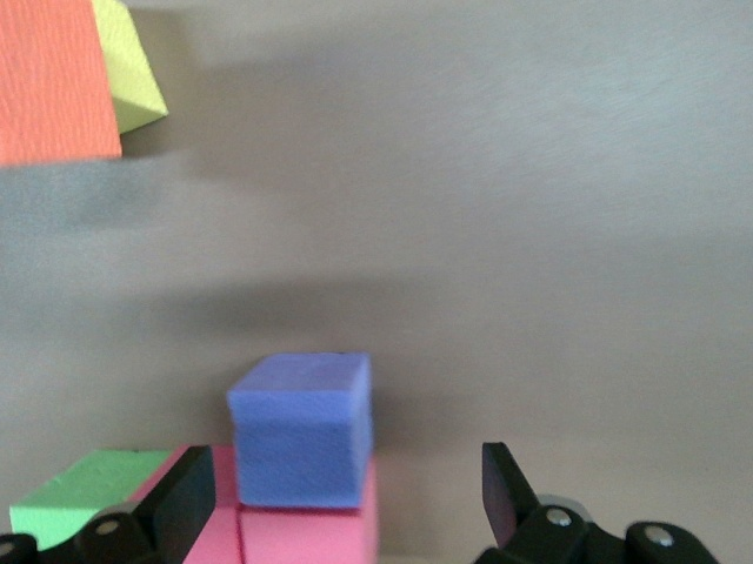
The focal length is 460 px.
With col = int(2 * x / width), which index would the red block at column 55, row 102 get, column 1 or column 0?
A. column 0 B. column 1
A
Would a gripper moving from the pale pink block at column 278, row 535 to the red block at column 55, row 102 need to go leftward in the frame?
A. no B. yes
B
